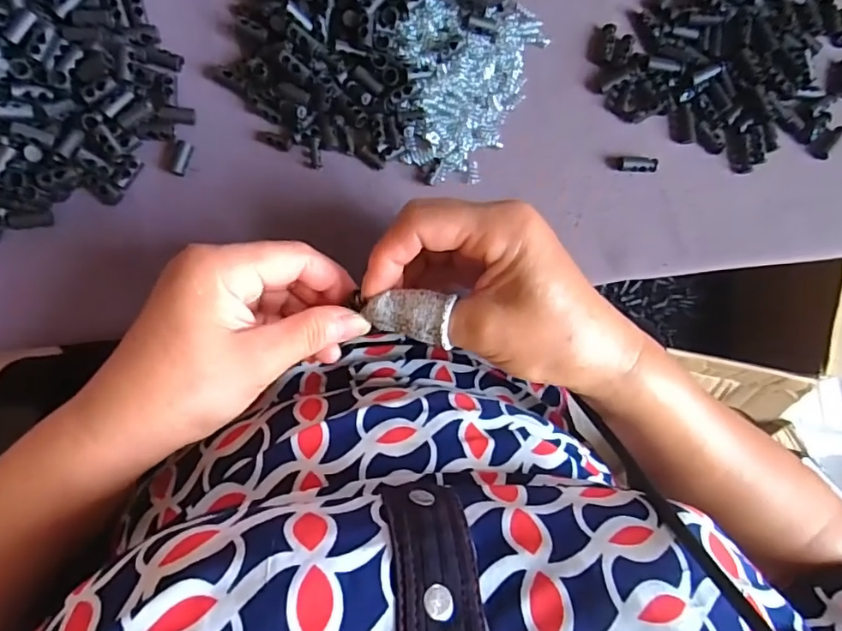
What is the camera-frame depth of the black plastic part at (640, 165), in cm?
34.1
